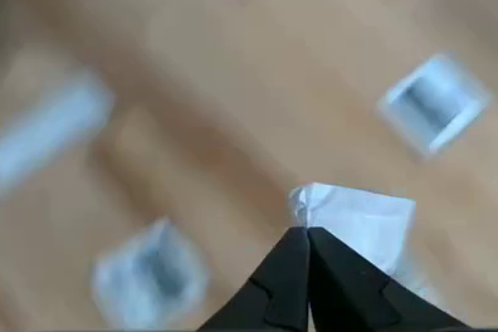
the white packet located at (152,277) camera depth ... 24.0 cm
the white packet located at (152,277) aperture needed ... 6.4 cm
